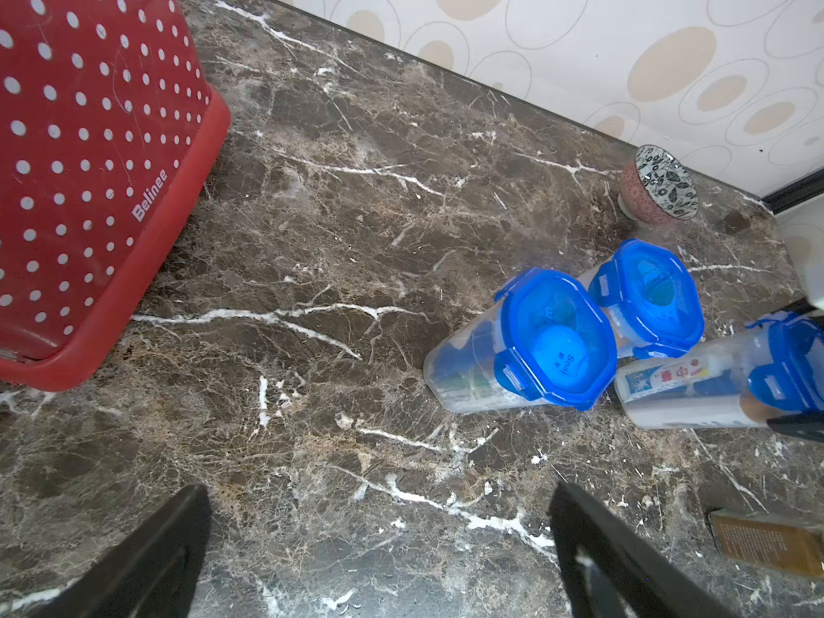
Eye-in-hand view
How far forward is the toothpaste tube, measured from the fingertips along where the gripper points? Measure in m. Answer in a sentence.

I'd say 0.22 m.

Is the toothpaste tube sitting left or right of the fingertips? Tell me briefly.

Right, no doubt.

